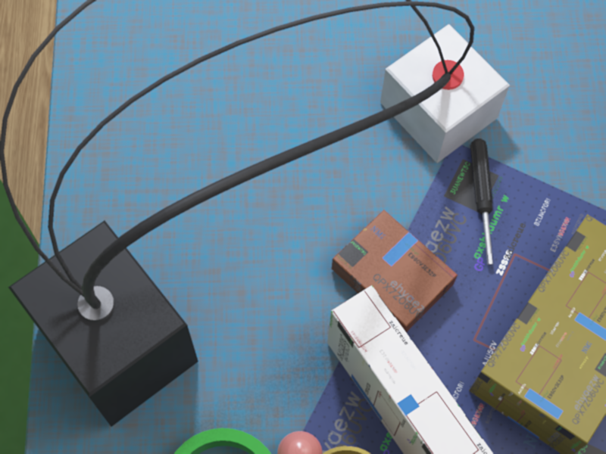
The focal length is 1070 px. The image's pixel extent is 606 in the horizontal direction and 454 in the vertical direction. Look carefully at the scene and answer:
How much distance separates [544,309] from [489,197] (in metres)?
0.137

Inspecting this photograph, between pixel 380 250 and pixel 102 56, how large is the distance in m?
0.341

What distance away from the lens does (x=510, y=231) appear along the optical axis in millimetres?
981

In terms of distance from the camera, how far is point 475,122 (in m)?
0.986

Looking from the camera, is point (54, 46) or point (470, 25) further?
point (54, 46)

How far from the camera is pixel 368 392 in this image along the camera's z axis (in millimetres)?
895

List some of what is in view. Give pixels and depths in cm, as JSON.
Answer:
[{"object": "box", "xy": [395, 268], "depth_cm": 93.6}]

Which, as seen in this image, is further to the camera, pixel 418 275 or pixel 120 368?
pixel 418 275

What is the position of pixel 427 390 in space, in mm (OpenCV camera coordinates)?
(96, 126, 830)

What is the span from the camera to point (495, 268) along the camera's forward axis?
967 mm

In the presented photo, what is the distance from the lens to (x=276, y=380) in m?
0.928

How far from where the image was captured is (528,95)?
1038 mm

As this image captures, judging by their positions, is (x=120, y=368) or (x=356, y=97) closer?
(x=120, y=368)

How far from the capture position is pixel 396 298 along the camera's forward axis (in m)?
0.926

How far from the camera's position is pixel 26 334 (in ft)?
5.312

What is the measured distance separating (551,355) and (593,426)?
64 millimetres

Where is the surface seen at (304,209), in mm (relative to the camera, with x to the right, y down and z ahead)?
(1, -16, 990)

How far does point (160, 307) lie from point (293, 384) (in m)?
0.156
